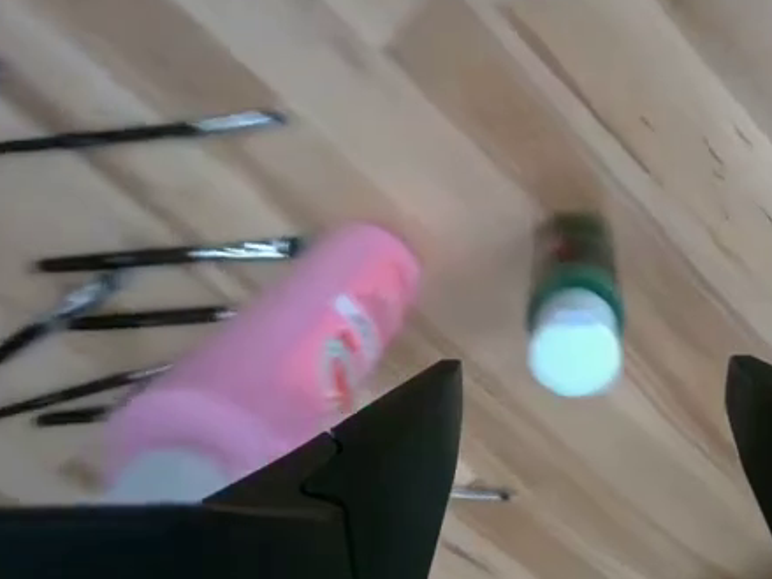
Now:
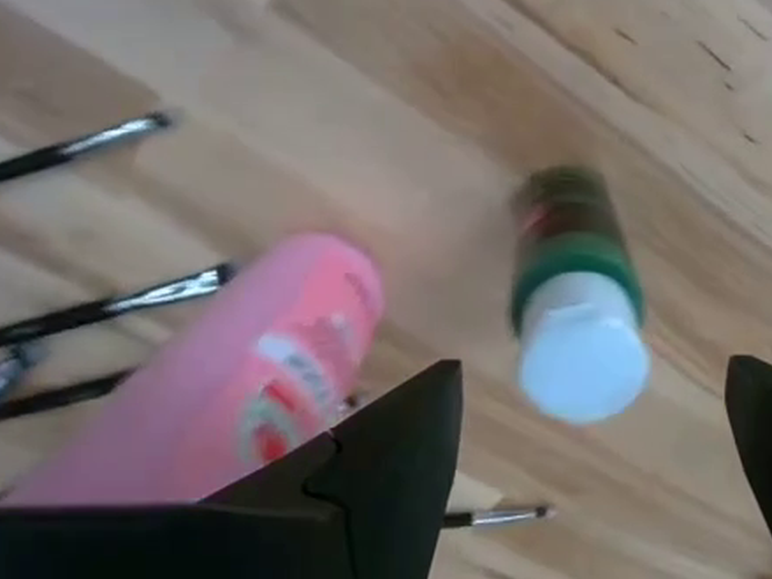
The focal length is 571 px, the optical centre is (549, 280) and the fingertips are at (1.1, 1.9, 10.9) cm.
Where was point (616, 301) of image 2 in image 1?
[607, 317]
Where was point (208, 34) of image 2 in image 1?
[327, 59]
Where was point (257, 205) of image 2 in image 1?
[332, 195]
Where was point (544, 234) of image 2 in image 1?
[559, 259]
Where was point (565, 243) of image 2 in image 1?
[574, 268]
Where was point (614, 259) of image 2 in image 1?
[609, 286]
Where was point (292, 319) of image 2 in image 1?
[355, 288]
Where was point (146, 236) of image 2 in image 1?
[238, 204]
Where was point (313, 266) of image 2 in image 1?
[369, 252]
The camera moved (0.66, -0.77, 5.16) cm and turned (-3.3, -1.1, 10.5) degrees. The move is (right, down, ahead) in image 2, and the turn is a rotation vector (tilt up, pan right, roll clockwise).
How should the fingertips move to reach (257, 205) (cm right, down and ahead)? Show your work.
Match in image 1: (332, 195)
Lens distortion: small
With the camera's turn undone = (332, 195) rotated by (3.3, 1.1, -10.5) degrees = (328, 202)
Disparity in x = 328 - 257 = 71 px
Pixels from centre = 328 - 549 = -221 px
Depth = (focal length * move right - pixels from centre * move ahead) / disparity = (571 * 0.66 - (-221) * 5.16) / 71 = (376.86 - (-1140.36)) / 71 = 1517.22 / 71 = 21.4 cm
Right of the camera = (x - centre x) * depth / focal length = (257 - 549) * 21.4 / 571 = -10.9 cm
Down from the camera = (y - centre y) * depth / focal length = (205 - 280) * 21.4 / 571 = -2.8 cm
From the fingertips = (right, down, depth) - fingertips = (-10.9, -2.8, 21.4) - (1.1, 1.9, 10.9) = (-12.0, -4.7, 10.5) cm
Between the fingers? no
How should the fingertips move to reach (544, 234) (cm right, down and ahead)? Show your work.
Match in image 1: (559, 259)
Lens distortion: small
With the camera's turn undone = (559, 259) rotated by (3.3, 1.1, -10.5) degrees = (563, 224)
Disparity in x = 563 - 544 = 19 px
Pixels from centre = 563 - 549 = 14 px
Depth = (focal length * move right - pixels from centre * move ahead) / disparity = (571 * 0.66 - 14 * 5.16) / 19 = (376.86 - 72.24) / 19 = 304.62 / 19 = 16.0 cm
Right of the camera = (x - centre x) * depth / focal length = (544 - 549) * 16.0 / 571 = -0.1 cm
Down from the camera = (y - centre y) * depth / focal length = (234 - 280) * 16.0 / 571 = -1.3 cm
From the fingertips = (right, down, depth) - fingertips = (-0.1, -1.3, 16.0) - (1.1, 1.9, 10.9) = (-1.2, -3.2, 5.1) cm
Between the fingers? no
